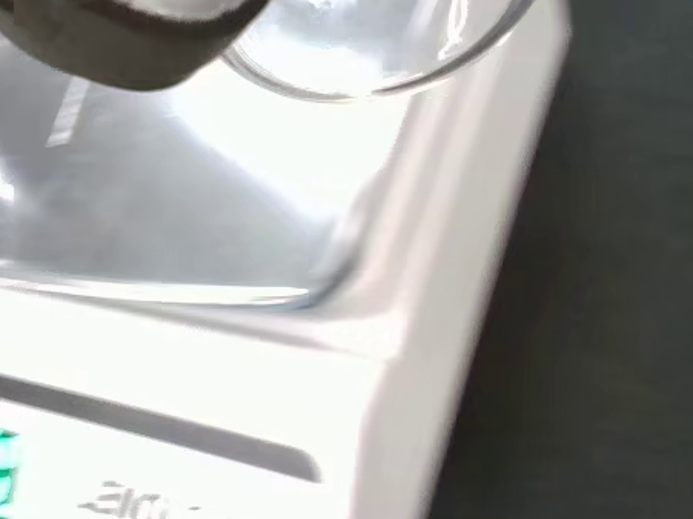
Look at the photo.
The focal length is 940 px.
<question>Give an estimate of the distance between pixel (474, 358) and pixel (510, 218). Answer in centimeters.</question>
<answer>4.6 cm</answer>
<question>Could you tell me how far apart pixel (573, 119) and pixel (515, 304) really are (centimeters)?</question>
<answer>7.0 cm</answer>
<question>how far pixel (584, 183) from pixel (483, 475)
Answer in centimeters.</question>
<answer>9.4 cm</answer>
<question>What distance is pixel (510, 218) from the camera at (centimeters)?</question>
<answer>27.0 cm</answer>
<question>I'm trying to tell which is farther from the camera, pixel (553, 168) or pixel (483, 475).</question>
<answer>pixel (553, 168)</answer>
<question>How far back from the lens is pixel (515, 304) (centimeters)?</question>
<answer>25.3 cm</answer>
<question>What's the camera depth reading for pixel (573, 119) (centimeters)?</question>
<answer>28.8 cm</answer>
<question>Is pixel (584, 183) out past 10 cm from the camera? Yes or no?</question>
<answer>yes</answer>
